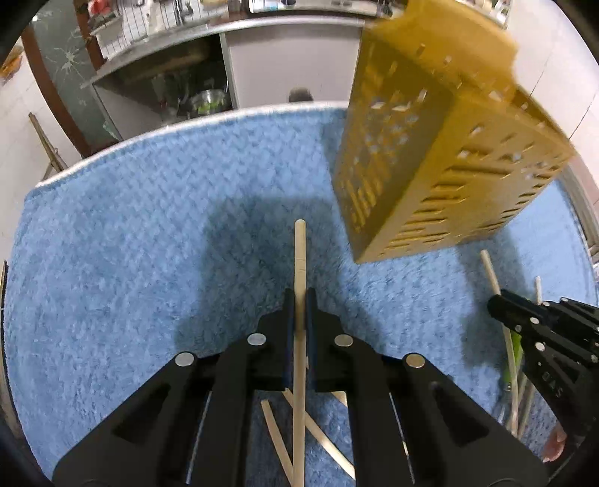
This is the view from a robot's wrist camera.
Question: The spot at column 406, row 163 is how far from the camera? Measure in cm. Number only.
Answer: 8.0

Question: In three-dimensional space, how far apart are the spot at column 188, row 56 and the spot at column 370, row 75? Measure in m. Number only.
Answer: 0.970

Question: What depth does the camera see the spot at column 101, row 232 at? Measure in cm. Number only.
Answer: 15.9

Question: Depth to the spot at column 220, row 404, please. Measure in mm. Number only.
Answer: 44

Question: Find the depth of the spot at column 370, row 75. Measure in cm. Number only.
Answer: 8.7

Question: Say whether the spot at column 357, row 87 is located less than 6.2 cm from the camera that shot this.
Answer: no

